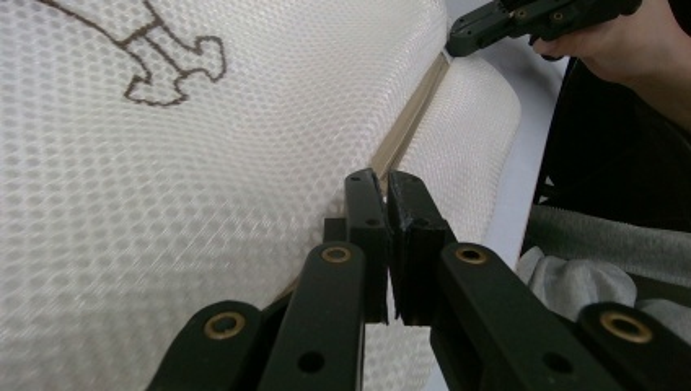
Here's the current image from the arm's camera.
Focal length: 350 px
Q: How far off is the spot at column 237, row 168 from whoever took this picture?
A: About 12.1 centimeters.
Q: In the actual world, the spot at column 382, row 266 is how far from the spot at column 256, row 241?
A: About 4.2 centimeters.
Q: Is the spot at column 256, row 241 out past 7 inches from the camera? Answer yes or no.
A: No.
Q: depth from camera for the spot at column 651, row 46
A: About 25.4 centimeters.
